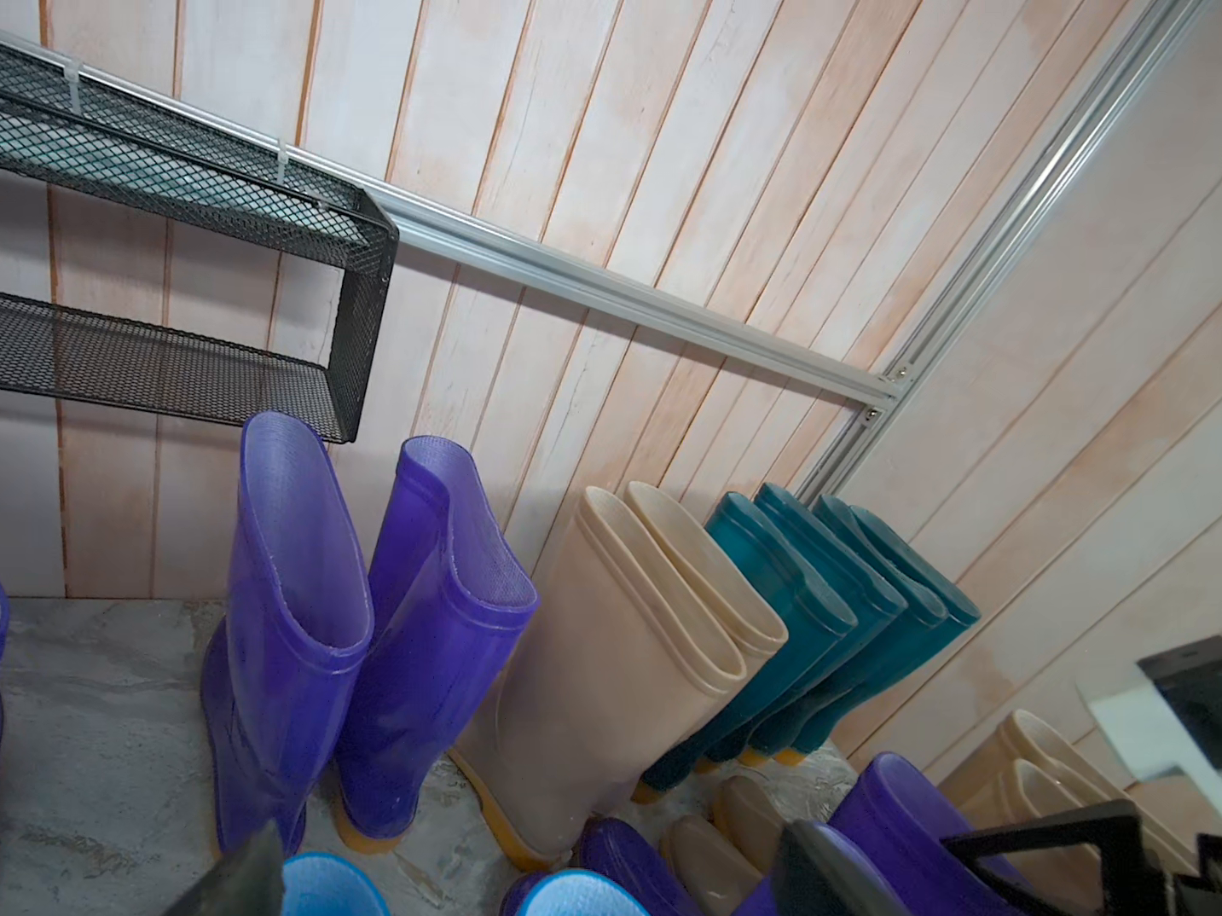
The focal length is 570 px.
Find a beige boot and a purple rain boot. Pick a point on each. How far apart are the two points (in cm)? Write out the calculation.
Beige boot: pixel (625, 666), depth ≈ 36.0 cm
Purple rain boot: pixel (454, 594), depth ≈ 28.8 cm
Offset across the image ≈ 11.0 cm
Depth offset = 36.0 - 28.8 = 7.2 cm
Straight-line distance = √(offset across the image² + depth offset²) = √(11.0² + 7.2²) = 13.1 cm
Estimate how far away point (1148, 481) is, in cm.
58.7
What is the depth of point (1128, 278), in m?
0.61
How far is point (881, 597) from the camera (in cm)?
48.8
